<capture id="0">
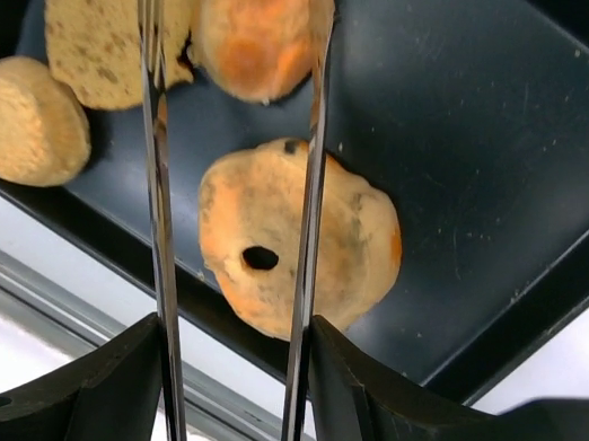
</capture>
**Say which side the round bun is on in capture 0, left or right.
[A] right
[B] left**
B

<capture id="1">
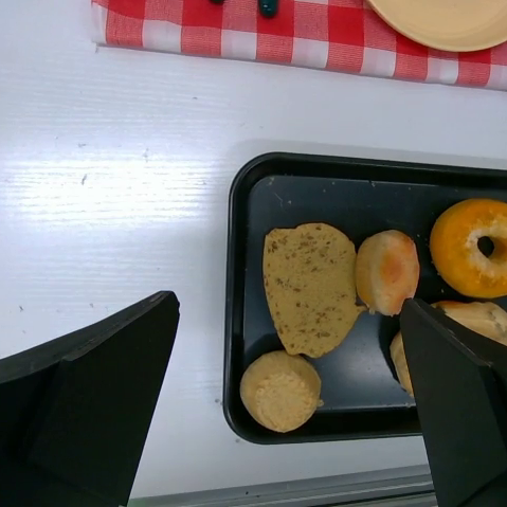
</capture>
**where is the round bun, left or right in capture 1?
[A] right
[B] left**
A

